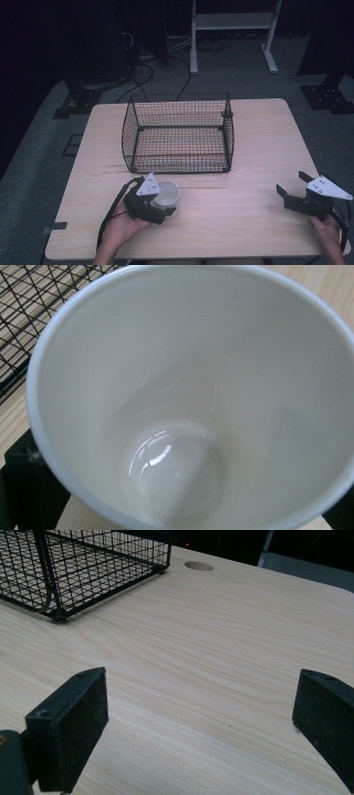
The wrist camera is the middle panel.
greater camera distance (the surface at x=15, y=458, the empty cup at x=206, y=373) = empty cup at x=206, y=373
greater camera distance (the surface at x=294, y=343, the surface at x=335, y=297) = surface at x=335, y=297
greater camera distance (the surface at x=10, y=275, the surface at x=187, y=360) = surface at x=10, y=275
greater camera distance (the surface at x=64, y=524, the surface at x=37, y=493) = surface at x=64, y=524
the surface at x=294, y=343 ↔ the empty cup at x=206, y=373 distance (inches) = 1.3
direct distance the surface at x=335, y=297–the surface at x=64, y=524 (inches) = 9.6
